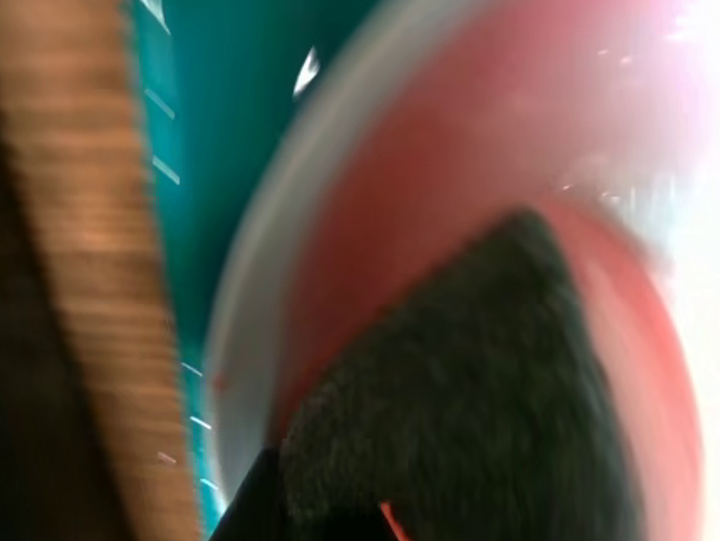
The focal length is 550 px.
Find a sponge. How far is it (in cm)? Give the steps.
Pixel: (455, 425)
Edges: (307, 398), (610, 398)
Size in pixels = 610 - 307 = 303 px
Actual size ≈ 4.8 cm
Depth = focal length · actual size / size in pixels = 550 · 4.8 / 303 = 8.7 cm
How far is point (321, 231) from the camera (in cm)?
8.3
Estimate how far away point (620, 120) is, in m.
0.07
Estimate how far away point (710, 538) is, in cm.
9.9
